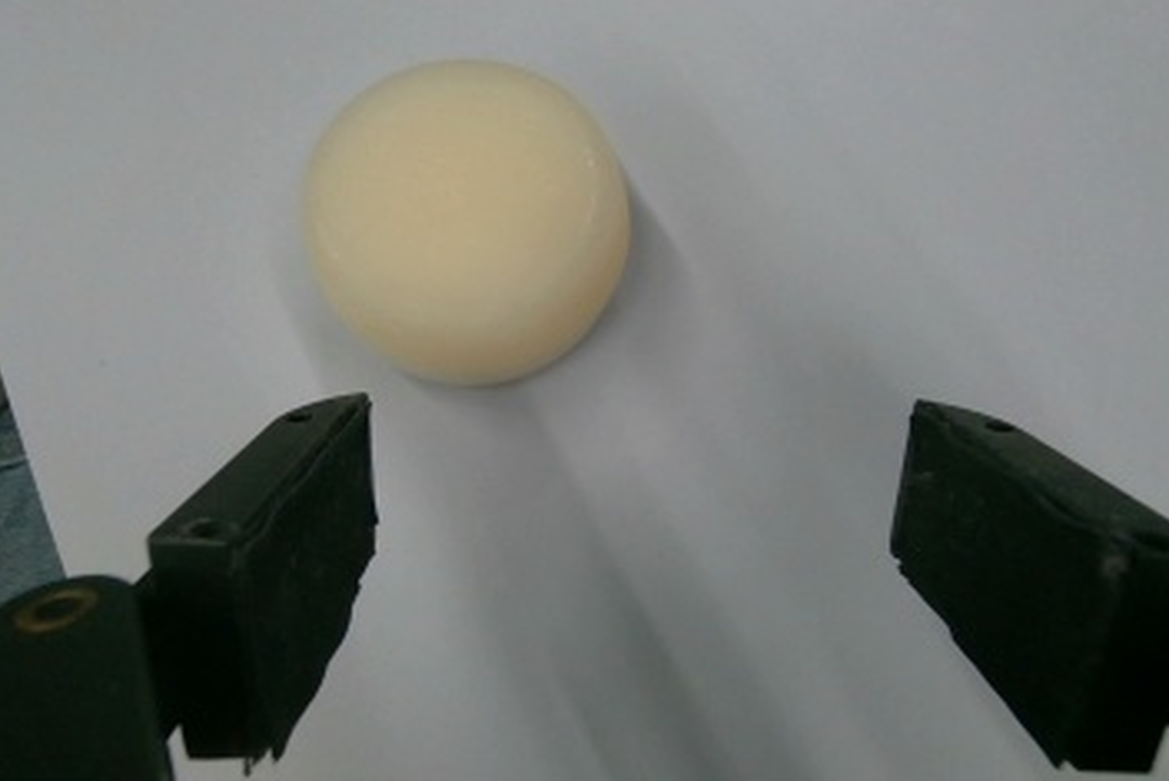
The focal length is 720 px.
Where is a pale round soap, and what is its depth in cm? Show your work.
Pixel: (463, 181)
Edge pixels: (396, 75), (540, 363)
Size in pixels = √((540 − 396)² + (363 − 75)²) = 322 px
True size ≈ 6.8 cm
Distance = focal length × true size ÷ size in pixels = 720 × 6.8 ÷ 322 = 15.2 cm
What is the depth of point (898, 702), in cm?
14.0
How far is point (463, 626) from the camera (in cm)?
14.7
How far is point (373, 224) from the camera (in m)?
0.141
